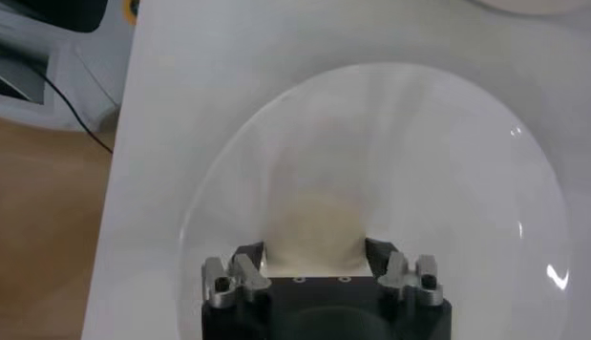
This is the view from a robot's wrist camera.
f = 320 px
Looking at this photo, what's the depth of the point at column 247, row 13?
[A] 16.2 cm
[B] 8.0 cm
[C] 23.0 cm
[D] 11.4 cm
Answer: [C] 23.0 cm
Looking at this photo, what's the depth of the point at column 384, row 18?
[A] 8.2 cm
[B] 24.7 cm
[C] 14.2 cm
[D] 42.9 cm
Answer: [B] 24.7 cm
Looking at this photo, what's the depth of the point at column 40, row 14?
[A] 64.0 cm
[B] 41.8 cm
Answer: [A] 64.0 cm
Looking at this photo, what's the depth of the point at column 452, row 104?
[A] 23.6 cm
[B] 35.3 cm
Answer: [A] 23.6 cm
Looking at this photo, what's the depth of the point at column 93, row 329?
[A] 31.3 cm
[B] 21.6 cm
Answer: [B] 21.6 cm
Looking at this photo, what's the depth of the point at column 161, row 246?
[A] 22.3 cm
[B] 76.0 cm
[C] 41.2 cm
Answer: [A] 22.3 cm
